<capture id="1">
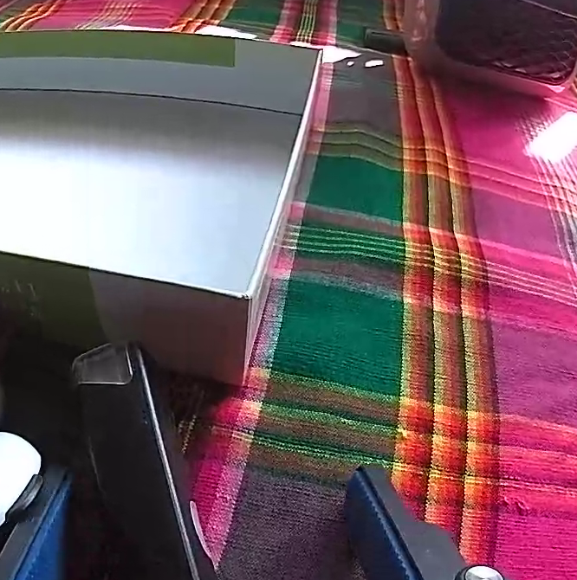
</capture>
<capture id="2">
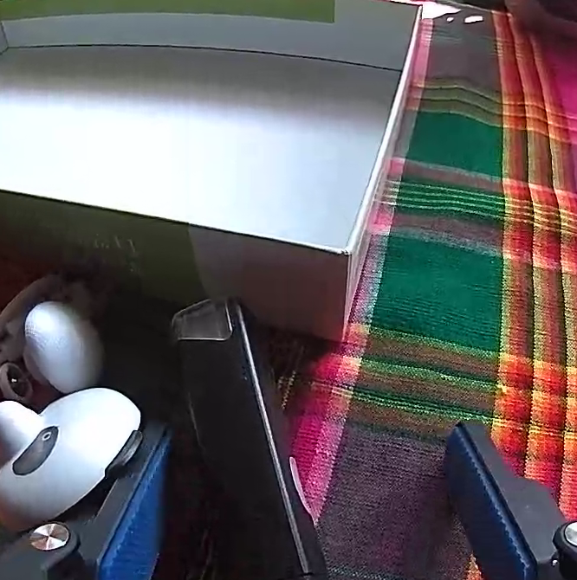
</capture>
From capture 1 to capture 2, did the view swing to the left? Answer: yes
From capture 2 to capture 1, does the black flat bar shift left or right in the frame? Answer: left
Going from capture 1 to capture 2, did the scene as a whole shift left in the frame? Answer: no
